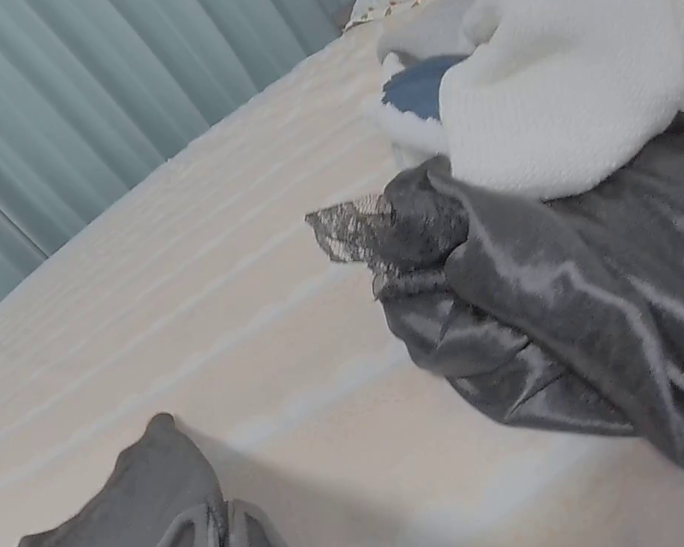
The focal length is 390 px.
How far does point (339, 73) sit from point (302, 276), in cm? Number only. 49.6
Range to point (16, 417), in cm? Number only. 28.9
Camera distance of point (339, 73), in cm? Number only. 62.2
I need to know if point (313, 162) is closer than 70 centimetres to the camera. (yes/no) Yes.
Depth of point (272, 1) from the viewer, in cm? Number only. 113.3
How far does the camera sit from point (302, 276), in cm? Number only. 25.3
